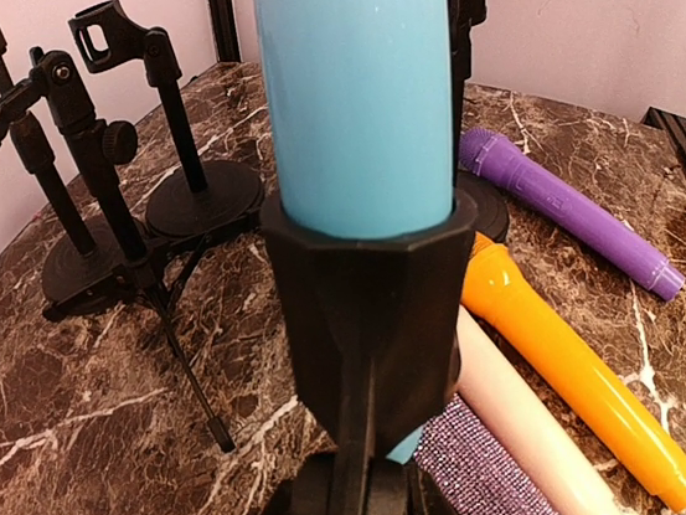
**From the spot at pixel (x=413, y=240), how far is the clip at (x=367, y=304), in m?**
About 0.013 m.

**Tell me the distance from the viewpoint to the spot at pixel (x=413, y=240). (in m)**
About 0.066 m.

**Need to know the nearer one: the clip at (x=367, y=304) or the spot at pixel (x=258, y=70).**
The clip at (x=367, y=304).

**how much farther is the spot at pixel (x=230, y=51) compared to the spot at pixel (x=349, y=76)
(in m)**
About 0.635 m.

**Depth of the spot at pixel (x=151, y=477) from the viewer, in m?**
About 0.210 m.

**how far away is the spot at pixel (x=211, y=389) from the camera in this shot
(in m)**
About 0.252 m.

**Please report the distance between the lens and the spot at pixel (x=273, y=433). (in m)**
About 0.231 m.

